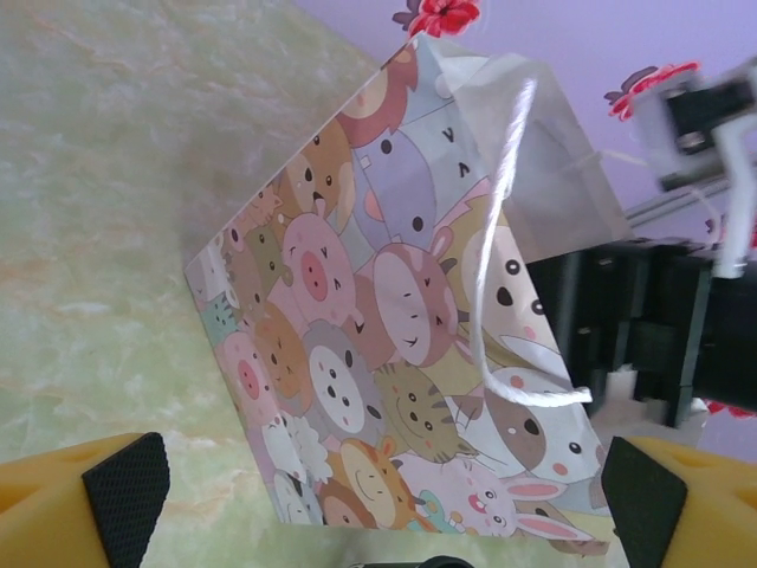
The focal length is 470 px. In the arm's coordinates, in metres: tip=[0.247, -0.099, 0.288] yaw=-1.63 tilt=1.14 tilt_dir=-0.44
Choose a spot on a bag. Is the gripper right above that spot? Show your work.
Bag: at (332, 290)
Spot straight below the gripper: (101, 489)
Gap right in the image ≈ 0.052 m
Gap up in the image ≈ 0.091 m
Image right, in the arm's axes = (cos(yaw), sin(yaw)) = (cos(-1.63), sin(-1.63)) = (-0.059, -0.998)
Image up, in the arm's axes = (-sin(yaw), cos(yaw)) = (0.998, -0.059)
Move = gap right × image right + gap up × image up = 0.052 × (-0.059, -0.998) + 0.091 × (0.998, -0.059) = (0.088, -0.057) m
New position = tip + move = (0.247, -0.099) + (0.088, -0.057) = (0.335, -0.156) m
Length of the move = √(0.088² + (-0.057)²) = 0.105 m
Lined up (within 0.02 m)? 0.105 ≥ 0.02, so no
